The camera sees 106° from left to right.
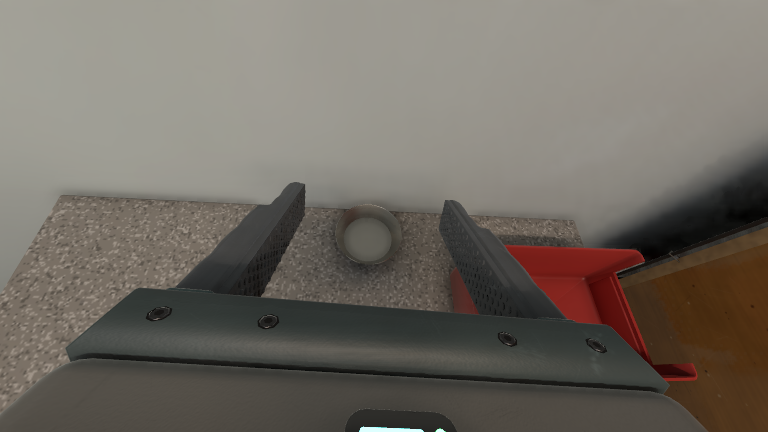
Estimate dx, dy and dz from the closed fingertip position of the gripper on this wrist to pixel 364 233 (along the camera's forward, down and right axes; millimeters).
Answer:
(126, 26, -16)

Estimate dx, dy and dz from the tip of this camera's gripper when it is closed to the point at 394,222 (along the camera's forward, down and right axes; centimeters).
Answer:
(12.5, 1.3, 1.9)

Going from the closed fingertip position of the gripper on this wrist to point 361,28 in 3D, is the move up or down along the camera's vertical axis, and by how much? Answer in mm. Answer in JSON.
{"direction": "up", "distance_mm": 103}

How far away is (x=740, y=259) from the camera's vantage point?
0.26 m

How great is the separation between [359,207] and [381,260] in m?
0.07

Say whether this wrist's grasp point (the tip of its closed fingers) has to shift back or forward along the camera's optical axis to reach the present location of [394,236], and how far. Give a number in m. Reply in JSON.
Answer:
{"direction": "forward", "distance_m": 0.123}

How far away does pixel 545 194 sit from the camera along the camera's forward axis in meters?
0.33

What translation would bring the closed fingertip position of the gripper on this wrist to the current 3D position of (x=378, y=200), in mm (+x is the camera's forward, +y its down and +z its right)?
(130, -12, 0)

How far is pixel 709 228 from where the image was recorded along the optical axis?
420 millimetres

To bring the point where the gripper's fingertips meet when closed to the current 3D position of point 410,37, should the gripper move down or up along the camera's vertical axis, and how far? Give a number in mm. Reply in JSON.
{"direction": "up", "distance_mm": 101}

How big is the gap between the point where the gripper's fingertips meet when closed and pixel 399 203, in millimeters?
139

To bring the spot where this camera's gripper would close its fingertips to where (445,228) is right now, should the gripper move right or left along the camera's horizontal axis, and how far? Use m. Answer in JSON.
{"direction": "right", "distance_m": 0.048}

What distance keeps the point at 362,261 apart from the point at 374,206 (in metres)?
0.07

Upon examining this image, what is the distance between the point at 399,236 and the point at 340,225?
0.217 feet

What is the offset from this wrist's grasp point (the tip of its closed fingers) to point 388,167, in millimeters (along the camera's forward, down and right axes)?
(77, -41, 11)

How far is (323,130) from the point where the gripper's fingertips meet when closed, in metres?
0.08

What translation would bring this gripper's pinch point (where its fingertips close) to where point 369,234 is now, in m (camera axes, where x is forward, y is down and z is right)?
(0.126, 0.027, -0.010)

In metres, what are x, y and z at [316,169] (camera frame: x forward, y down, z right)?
(0.286, -0.045, -0.066)

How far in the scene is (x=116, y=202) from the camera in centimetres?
31.5

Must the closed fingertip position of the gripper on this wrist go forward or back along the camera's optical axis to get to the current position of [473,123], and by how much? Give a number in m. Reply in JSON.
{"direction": "forward", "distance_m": 0.029}
